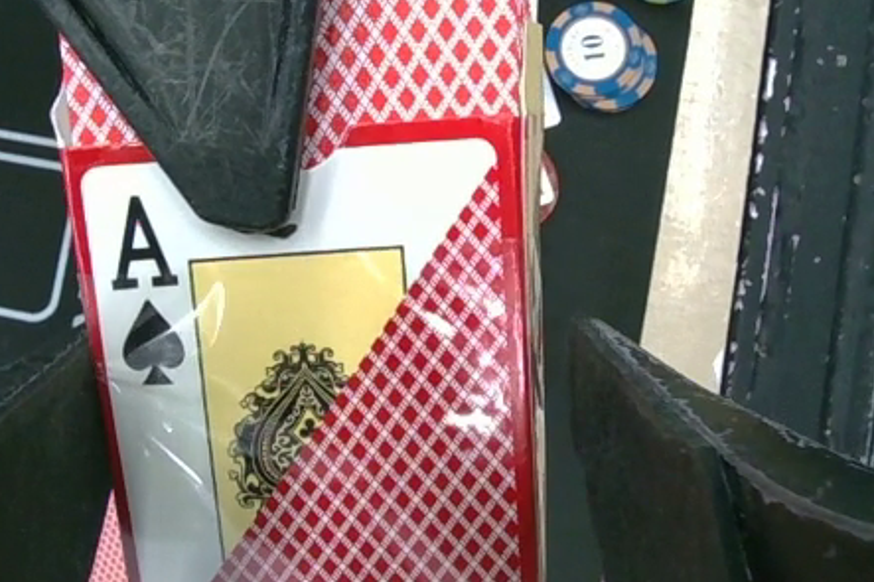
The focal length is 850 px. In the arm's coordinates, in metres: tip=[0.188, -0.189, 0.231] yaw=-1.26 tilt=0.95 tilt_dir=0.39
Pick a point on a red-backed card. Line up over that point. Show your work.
Red-backed card: pixel (314, 356)
Going straight down, the gripper lands at: (348, 335)
Offset right in the image ~ -0.001 m
Offset up in the image ~ -0.002 m
Image right, in the arm's axes = (cos(yaw), sin(yaw)) = (cos(-1.26), sin(-1.26)) = (0.306, -0.952)
Image up, in the arm's axes = (-sin(yaw), cos(yaw)) = (0.952, 0.306)
Move = offset right * image right + offset up * image up = -0.001 * (0.306, -0.952) + (-0.002) * (0.952, 0.306) = (-0.002, 0.000) m
Target = tip + move = (0.188, -0.189) + (-0.002, 0.000) = (0.186, -0.189) m
Length of the move = sqrt((-0.002)**2 + 0.000**2) = 0.002 m
Lined up to begin with (within 0.02 m)? 0.002 < 0.02, so yes
